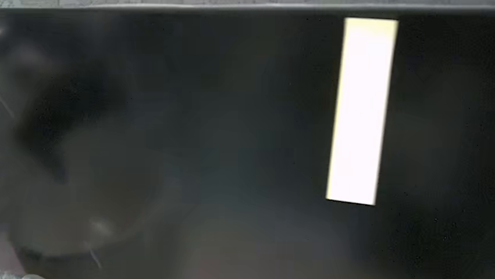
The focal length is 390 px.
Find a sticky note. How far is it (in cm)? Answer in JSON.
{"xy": [369, 33], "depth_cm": 16.4}
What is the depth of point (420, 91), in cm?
16.8
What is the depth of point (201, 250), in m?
0.302
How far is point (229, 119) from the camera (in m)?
0.220
